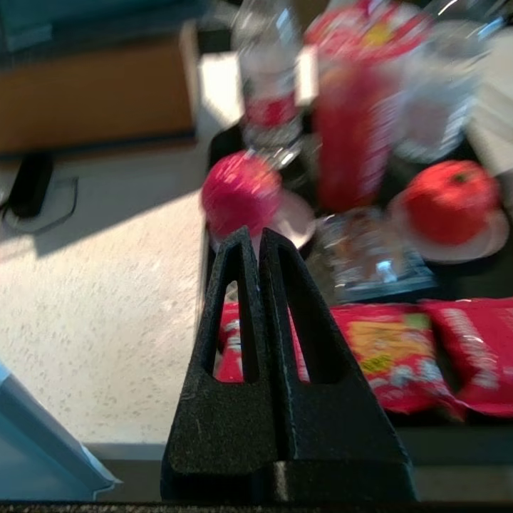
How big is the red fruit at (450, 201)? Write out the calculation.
True span ≈ 8.1 cm
Edge pixels: (419, 233), (483, 169)
Span in the image = √((483 - 419)² + (233 - 169)²) = 91 px
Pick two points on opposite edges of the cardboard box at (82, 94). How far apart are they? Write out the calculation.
True span ≈ 12.3 cm
Edge pixels: (72, 55), (96, 150)
Span in the image = √((96 - 72)² + (150 - 55)²) = 98 px
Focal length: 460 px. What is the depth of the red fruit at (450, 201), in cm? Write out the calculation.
Depth = focal length × true span / span in the image = 460 × 8.1 / 91 = 40.9 cm
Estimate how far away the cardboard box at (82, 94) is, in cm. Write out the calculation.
Depth = focal length × true span / span in the image = 460 × 12.3 / 98 = 57.7 cm
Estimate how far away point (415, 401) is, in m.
0.33
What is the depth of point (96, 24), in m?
0.48
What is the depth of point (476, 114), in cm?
57.0
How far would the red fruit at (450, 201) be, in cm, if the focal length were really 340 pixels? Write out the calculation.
Depth = focal length × true span / span in the image = 340 × 8.1 / 91 = 30.3 cm
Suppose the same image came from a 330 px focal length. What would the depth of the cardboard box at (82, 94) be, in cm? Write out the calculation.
Depth = focal length × true span / span in the image = 330 × 12.3 / 98 = 41.4 cm
